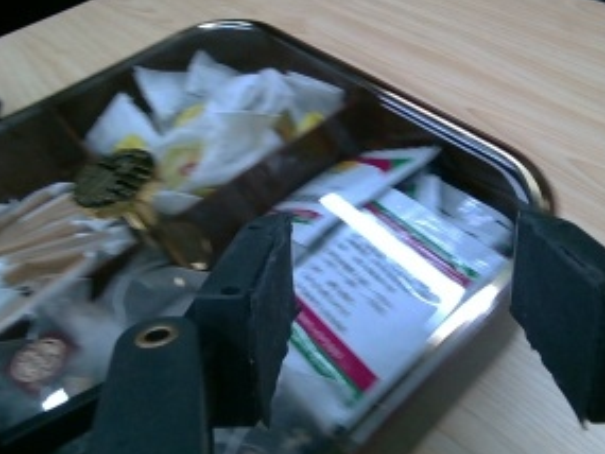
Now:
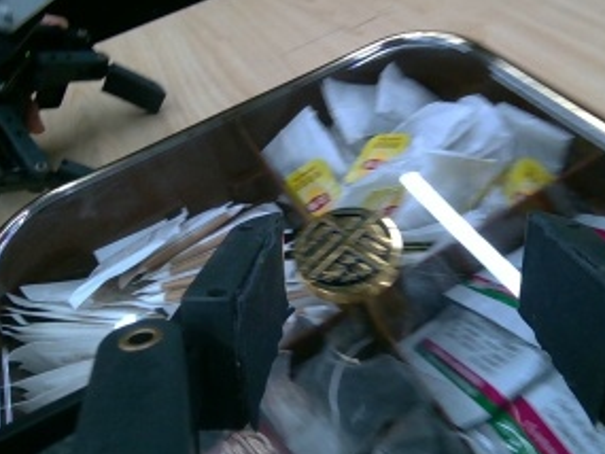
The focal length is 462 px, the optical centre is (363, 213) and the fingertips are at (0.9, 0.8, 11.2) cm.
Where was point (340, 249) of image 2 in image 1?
[112, 180]
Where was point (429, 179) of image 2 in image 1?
[223, 134]
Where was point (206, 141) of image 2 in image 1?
[26, 131]
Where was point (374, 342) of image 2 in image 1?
[170, 261]
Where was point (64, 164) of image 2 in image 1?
out of view
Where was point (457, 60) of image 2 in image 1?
[255, 43]
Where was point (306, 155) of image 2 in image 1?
[123, 133]
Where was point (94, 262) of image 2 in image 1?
out of view
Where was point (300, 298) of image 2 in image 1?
[101, 238]
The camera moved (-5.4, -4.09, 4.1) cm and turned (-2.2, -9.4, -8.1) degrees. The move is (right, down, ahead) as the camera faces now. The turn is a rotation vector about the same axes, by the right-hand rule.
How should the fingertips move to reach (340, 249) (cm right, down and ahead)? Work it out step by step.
Match in image 1: (112, 180)
Lens distortion: small
Corrected for the turn = (112, 180) rotated by (2.2, 9.4, 8.1) degrees = (209, 137)
Shift in x = 209 − 340 = -131 px
Pixels from centre = 209 − 363 = -154 px
Depth = (focal length × move right − pixels from centre × move ahead) / shift = (462 × (-5.4) − (-154) × 4.1) / (-131) = (-2494.8 − (-631.4)) / (-131) = -1863.4 / (-131) = 14.2 cm
Right of the camera = (x − centre x) × depth / focal length = (340 − 363) × 14.2 / 462 = -0.7 cm
Down from the camera = (y − centre y) × depth / focal length = (249 − 213) × 14.2 / 462 = 1.1 cm
Offset = (right, down, depth) − fingertips = (-0.7, 1.1, 14.2) − (0.9, 0.8, 11.2) = (-1.6, 0.3, 3.0) cm
If I closed now, would that point be between the fingertips? no
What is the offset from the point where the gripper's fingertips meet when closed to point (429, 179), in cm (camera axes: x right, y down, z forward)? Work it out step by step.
Match in image 1: (223, 134)
Lens distortion: small
Corrected for the turn = (223, 134) rotated by (2.2, 9.4, 8.1) degrees = (315, 105)
Shift in x = 315 − 429 = -114 px
Pixels from centre = 315 − 363 = -48 px
Depth = (focal length × move right − pixels from centre × move ahead) / shift = (462 × (-5.4) − (-48) × 4.1) / (-114) = (-2494.8 − (-196.8)) / (-114) = -2298 / (-114) = 20.2 cm
Right of the camera = (x − centre x) × depth / focal length = (429 − 363) × 20.2 / 462 = 2.9 cm
Down from the camera = (y − centre y) × depth / focal length = (179 − 213) × 20.2 / 462 = -1.5 cm
Offset = (right, down, depth) − fingertips = (2.9, -1.5, 20.2) − (0.9, 0.8, 11.2) = (2.0, -2.3, 9.0) cm
If I closed now, would that point be between the fingertips? no
